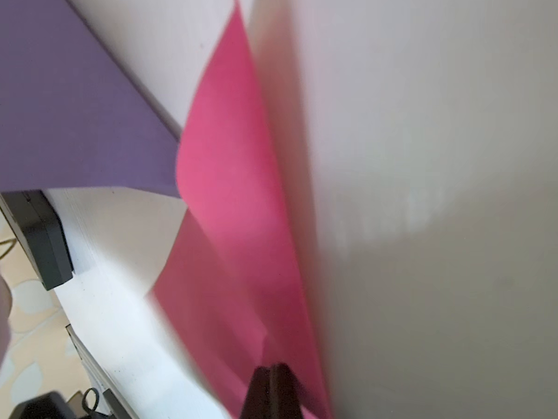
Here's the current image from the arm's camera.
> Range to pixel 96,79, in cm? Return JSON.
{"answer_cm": 9.1}
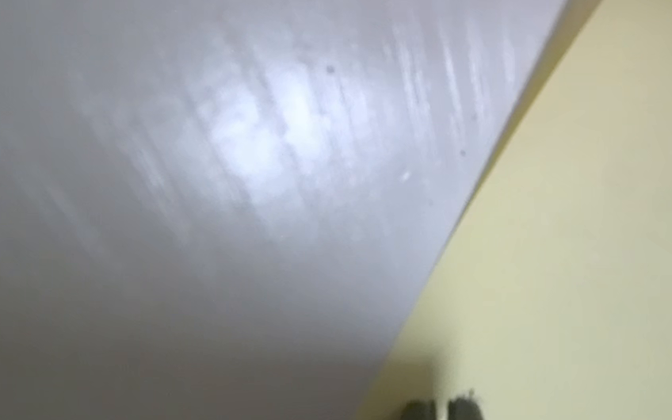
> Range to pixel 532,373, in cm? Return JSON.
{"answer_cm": 10.0}
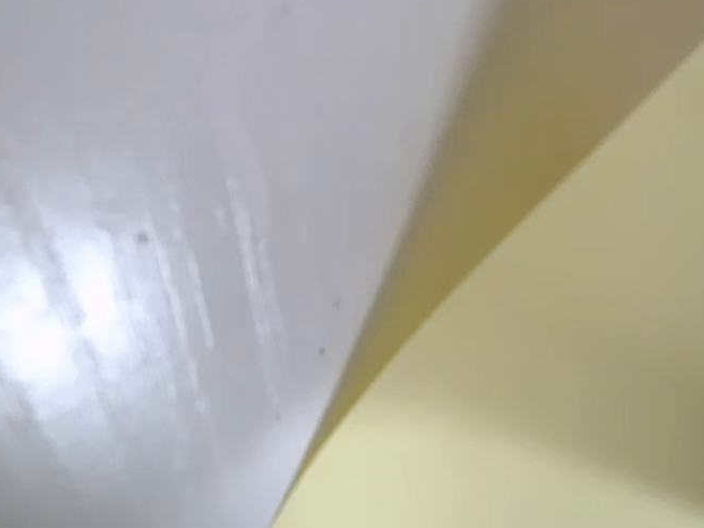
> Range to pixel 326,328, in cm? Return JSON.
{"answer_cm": 7.6}
